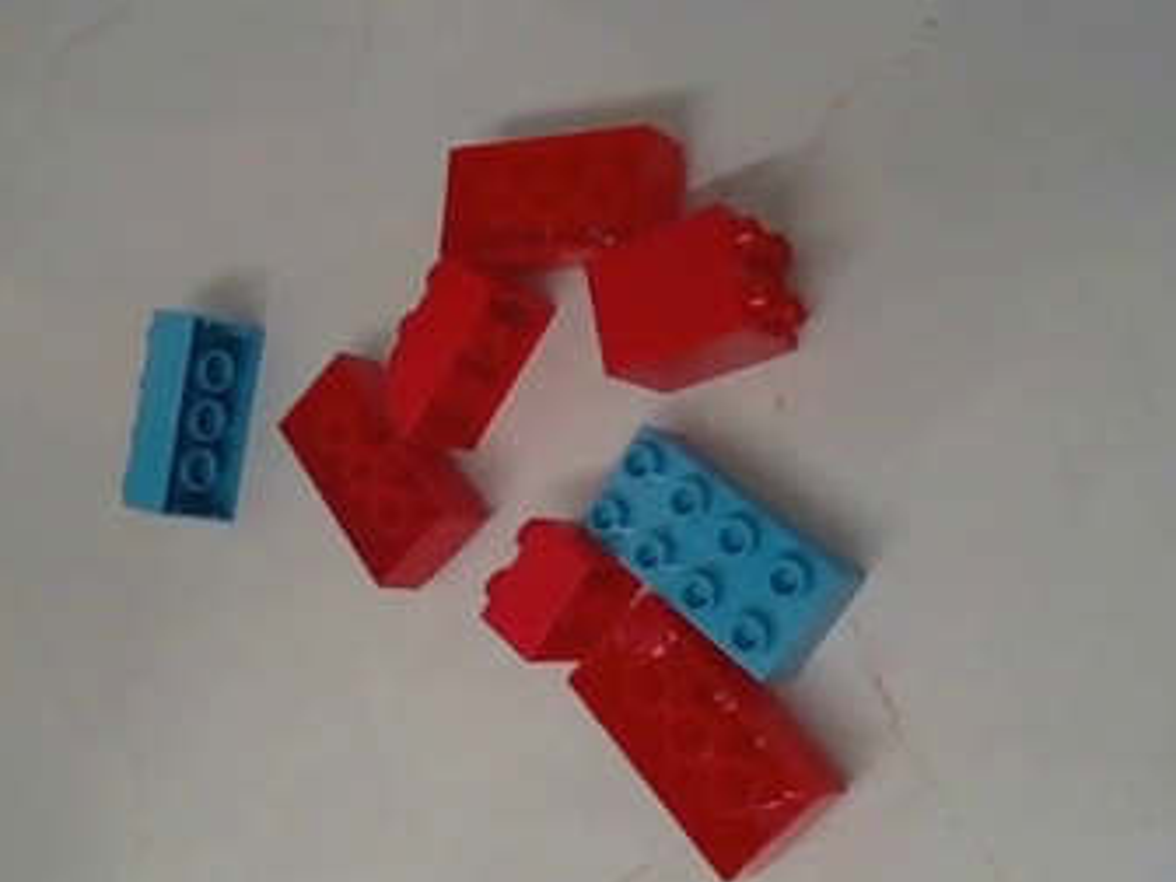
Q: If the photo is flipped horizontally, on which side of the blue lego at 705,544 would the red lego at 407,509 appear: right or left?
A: right
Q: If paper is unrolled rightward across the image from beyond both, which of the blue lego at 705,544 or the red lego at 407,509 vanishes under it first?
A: the red lego
